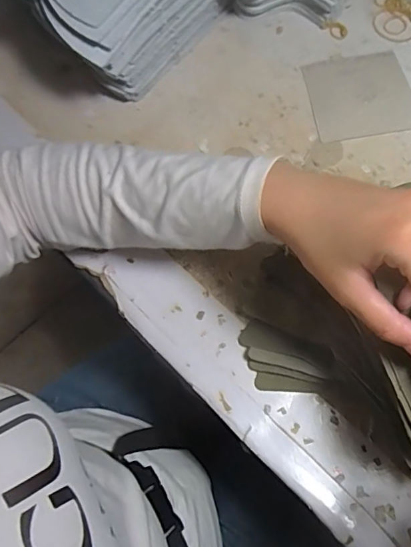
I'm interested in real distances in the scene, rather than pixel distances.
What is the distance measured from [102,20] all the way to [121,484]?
0.34 meters

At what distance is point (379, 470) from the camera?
1.034 feet

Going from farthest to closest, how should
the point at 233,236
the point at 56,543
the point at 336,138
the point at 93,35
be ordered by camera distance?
the point at 336,138 → the point at 93,35 → the point at 233,236 → the point at 56,543

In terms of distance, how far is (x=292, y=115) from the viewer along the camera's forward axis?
0.42 meters

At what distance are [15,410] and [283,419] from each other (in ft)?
0.58

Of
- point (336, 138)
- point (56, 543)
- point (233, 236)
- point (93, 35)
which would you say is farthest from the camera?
point (336, 138)

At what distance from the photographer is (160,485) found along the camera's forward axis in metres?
0.39

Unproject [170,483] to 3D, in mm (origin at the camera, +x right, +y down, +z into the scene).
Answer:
(-25, 178, 402)

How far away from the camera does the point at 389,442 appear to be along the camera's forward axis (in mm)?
318

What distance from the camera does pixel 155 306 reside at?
1.223 feet

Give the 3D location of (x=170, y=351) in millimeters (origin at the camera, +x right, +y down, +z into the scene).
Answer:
(-23, 59, 360)

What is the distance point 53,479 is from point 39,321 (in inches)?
45.43

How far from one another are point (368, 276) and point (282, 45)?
315mm

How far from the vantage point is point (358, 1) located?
1.492ft

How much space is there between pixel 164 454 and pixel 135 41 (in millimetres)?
354

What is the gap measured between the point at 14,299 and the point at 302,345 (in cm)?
116.9

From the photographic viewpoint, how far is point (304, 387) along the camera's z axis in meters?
0.34

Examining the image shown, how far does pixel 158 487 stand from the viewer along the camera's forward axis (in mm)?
386

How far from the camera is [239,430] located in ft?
1.10

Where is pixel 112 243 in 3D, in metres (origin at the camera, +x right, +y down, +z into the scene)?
(-0.062, -0.022, 0.341)

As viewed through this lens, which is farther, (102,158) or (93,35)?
(93,35)

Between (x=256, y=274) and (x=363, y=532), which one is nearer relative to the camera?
(x=363, y=532)

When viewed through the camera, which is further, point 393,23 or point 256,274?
point 393,23
